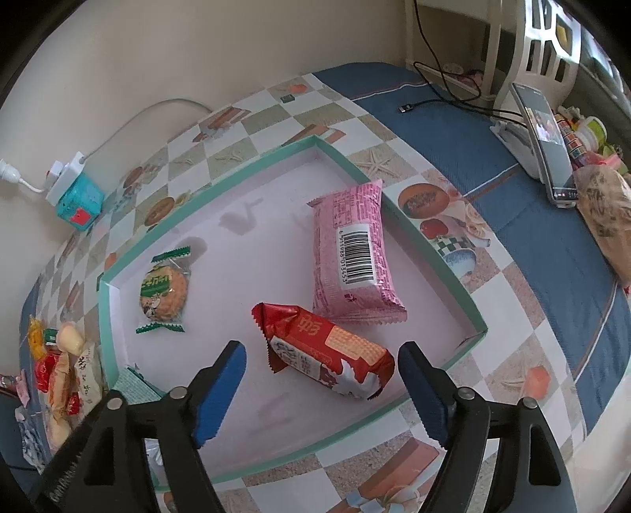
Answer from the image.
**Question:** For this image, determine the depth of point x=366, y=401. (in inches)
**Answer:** 5.8 in

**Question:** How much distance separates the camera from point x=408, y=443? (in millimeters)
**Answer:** 131 mm

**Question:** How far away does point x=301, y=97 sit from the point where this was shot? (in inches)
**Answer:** 12.0 in

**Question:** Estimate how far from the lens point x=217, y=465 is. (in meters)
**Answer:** 0.138 m

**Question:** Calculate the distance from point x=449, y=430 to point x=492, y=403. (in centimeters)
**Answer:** 2.3 cm

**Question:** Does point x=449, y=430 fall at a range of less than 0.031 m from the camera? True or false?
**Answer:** false

